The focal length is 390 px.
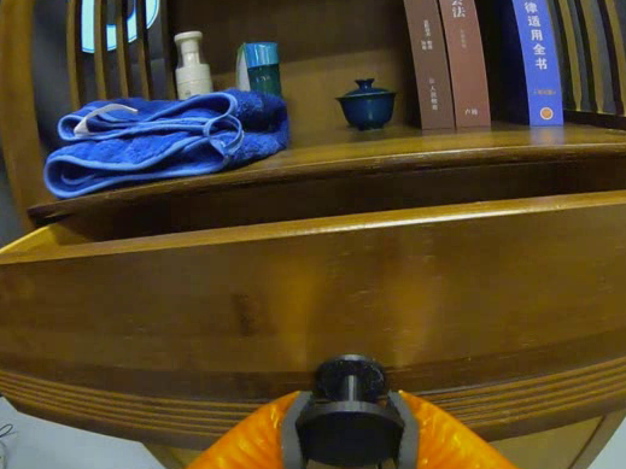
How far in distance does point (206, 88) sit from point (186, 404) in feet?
1.349

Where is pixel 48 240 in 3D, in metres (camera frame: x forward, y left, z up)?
(0.264, 0.211, -0.004)

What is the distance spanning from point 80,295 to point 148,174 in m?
0.142

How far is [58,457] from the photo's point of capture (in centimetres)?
35.9

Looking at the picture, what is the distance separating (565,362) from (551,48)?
0.361 metres

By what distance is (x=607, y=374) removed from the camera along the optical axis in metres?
0.121

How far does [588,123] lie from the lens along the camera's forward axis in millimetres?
328

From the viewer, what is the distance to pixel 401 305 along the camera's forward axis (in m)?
0.126

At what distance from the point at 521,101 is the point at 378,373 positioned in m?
0.374

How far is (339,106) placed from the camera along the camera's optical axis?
533mm

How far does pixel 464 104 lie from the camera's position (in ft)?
1.211

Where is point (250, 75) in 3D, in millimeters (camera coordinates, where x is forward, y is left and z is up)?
(422, 77, 211)

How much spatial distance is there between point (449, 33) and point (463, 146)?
0.714ft

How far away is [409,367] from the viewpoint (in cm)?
13.2

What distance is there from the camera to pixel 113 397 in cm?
15.5

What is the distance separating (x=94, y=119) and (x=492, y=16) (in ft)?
1.468

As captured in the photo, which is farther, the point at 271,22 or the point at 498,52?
the point at 271,22

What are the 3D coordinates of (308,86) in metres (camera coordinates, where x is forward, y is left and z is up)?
(0.528, 0.011, 0.242)

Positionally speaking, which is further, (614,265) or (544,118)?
(544,118)

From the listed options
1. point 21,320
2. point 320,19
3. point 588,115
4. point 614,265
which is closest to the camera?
point 614,265

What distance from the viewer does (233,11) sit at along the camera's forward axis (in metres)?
0.499

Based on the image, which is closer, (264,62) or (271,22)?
(264,62)

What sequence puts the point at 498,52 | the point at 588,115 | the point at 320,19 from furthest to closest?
the point at 320,19 > the point at 498,52 > the point at 588,115
